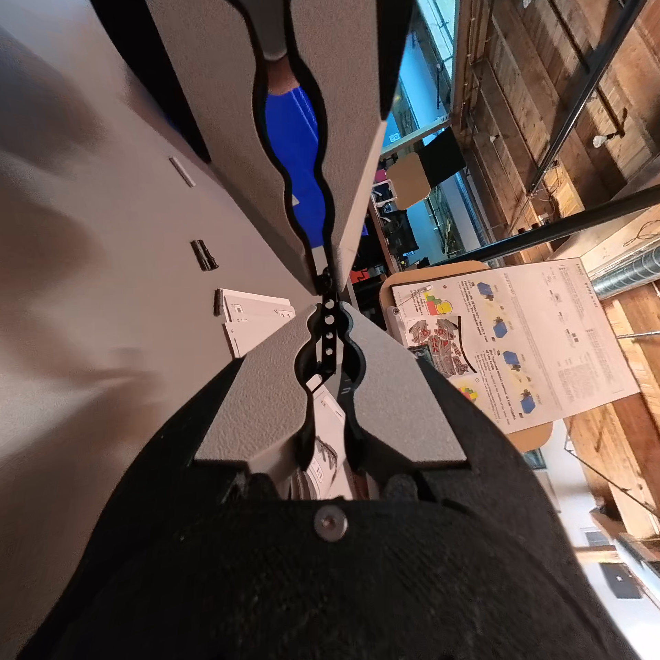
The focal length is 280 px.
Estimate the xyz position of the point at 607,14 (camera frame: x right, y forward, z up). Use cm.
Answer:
(270.3, 270.0, 307.2)

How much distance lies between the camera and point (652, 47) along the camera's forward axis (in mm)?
2522

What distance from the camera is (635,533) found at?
14.983 ft

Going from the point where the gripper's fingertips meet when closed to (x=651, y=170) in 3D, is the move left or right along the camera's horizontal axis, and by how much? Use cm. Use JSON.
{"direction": "right", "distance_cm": 204.7}

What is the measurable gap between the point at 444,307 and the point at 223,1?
1.594 feet

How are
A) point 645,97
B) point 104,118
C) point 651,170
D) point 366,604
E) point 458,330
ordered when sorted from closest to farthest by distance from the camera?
point 366,604, point 104,118, point 458,330, point 651,170, point 645,97

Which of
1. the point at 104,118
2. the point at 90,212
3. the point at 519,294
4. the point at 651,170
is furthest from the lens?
the point at 651,170

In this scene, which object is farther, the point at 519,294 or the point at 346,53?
the point at 519,294

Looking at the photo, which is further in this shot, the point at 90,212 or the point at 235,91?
the point at 90,212

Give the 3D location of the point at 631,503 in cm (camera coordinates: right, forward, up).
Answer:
(493.3, 452.4, -283.9)

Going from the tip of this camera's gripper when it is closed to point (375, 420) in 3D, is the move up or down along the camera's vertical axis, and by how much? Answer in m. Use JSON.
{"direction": "down", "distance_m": 0.038}

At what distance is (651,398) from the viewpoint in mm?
3881

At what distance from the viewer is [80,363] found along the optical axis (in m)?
0.124

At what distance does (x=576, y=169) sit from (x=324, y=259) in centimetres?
503.7

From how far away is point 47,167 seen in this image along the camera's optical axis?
13.5 cm

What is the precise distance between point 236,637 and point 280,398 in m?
0.047

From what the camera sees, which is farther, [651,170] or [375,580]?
[651,170]

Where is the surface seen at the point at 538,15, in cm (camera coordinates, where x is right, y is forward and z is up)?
(281.0, 373.2, 423.2)

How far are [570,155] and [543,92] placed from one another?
1.051 meters

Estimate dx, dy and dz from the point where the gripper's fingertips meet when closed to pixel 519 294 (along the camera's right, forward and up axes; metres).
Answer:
(0.358, 0.370, 0.052)

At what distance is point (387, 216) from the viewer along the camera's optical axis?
2.313 m

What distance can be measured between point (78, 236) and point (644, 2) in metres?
4.066

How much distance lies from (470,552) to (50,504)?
0.141m

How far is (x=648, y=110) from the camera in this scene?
2.550m

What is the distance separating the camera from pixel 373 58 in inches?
3.33

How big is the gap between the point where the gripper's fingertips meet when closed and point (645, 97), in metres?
4.345

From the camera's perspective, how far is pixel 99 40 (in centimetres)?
19.0
